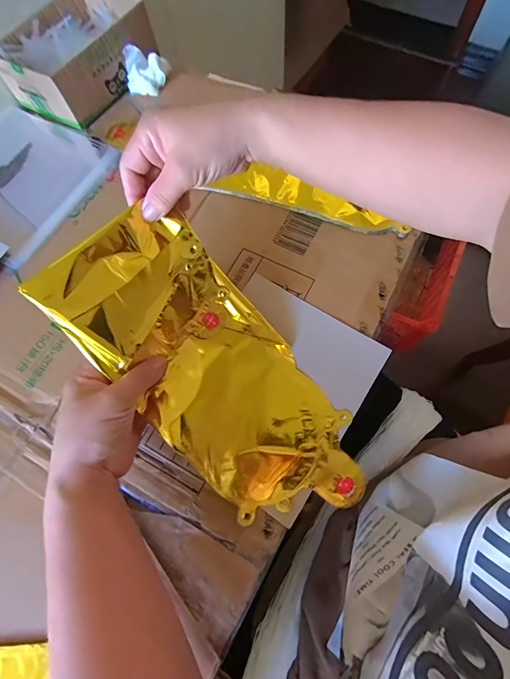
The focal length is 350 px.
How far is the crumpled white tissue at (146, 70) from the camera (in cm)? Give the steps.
Opposite edges: (133, 44), (133, 95)
True size ≈ 7.1 cm
Size in the image = 95 − 44 = 51 px
Distance = focal length × true size ÷ size in the image = 350 × 7.1 ÷ 51 = 48.7 cm
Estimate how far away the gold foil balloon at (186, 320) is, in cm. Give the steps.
Opposite edges: (91, 235), (350, 506)
True size ≈ 33.2 cm
Size in the image = √((350 − 91)² + (506 − 235)²) = 375 px
Distance = focal length × true size ÷ size in the image = 350 × 33.2 ÷ 375 = 31.0 cm
